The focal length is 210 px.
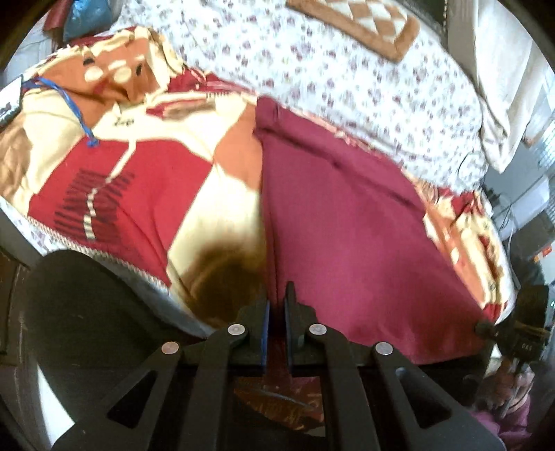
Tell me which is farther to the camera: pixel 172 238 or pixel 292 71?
pixel 292 71

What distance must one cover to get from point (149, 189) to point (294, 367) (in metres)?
0.216

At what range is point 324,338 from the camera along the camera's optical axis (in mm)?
72

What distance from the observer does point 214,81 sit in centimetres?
44.1

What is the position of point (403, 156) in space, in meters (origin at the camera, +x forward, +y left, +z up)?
(0.590, -0.418, 0.251)

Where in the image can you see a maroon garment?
(347, 222)

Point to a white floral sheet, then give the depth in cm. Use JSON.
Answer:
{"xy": [347, 69], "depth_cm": 46.9}

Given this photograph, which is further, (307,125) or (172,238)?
(307,125)

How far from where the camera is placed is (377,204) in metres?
0.302

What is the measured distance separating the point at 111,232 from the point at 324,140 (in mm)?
347

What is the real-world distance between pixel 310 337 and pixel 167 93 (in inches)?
20.24

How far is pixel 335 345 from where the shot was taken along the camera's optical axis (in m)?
0.068

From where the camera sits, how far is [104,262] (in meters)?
0.169

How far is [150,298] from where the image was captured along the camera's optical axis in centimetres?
17.9

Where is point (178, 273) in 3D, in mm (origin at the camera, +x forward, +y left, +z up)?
(197, 100, -41)

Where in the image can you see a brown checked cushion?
(360, 24)

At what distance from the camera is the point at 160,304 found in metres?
0.183

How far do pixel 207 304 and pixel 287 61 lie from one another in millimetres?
599

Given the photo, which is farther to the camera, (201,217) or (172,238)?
(201,217)

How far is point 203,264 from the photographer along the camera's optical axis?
0.679 ft
